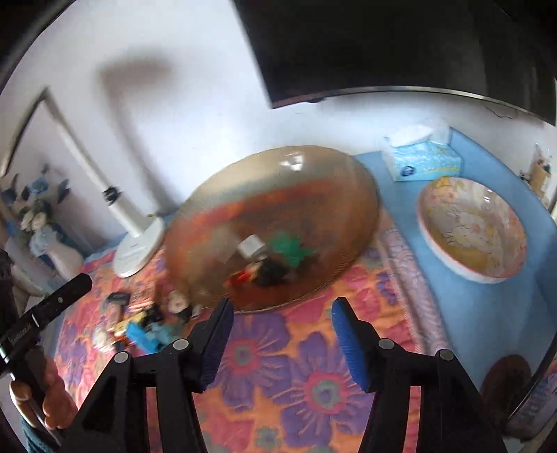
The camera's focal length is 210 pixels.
Q: How far does pixel (235, 334) lie from the point of view of this shot?
A: 22.4 cm.
Q: For my depth test, please say which of pixel (416, 304) and pixel (147, 114) is the farther object.
A: Pixel (147, 114).
Q: Along the viewing direction, how far away is the tissue box at (421, 157)?
A: 27.3 cm.
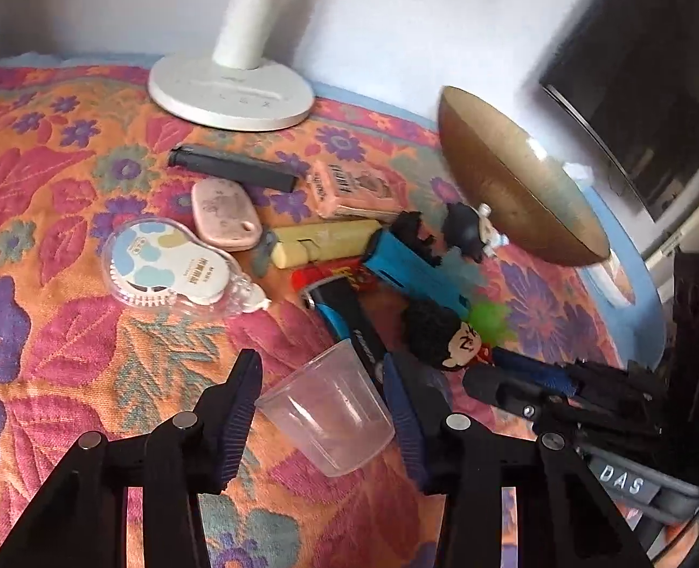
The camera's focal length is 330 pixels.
Q: How far does the pink box at (351, 188) lie from the point of view of this shot?
A: 20.8 cm.
Q: For my depth test, please say which of the correction tape at (172, 262) and the pink case at (226, 215) is the farther object.
A: The pink case.
Q: Along the viewing direction, how far away is the black bar at (232, 166)?
A: 18.1 cm.
